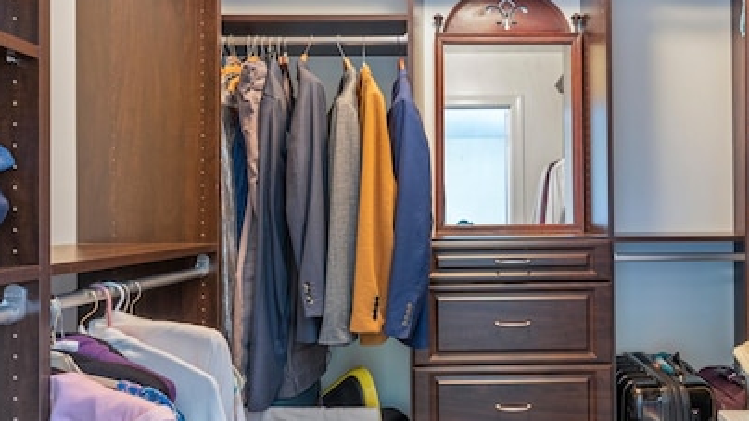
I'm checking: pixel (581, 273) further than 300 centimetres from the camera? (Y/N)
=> N.
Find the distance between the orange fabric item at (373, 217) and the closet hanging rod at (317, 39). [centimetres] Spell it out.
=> Fifty-seven centimetres.
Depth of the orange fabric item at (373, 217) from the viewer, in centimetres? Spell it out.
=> One hundred ninety centimetres.
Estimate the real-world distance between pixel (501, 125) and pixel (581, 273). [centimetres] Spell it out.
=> Fifty-nine centimetres.
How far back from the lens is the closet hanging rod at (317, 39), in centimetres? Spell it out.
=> Two hundred six centimetres.
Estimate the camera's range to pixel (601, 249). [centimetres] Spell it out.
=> Two hundred two centimetres.
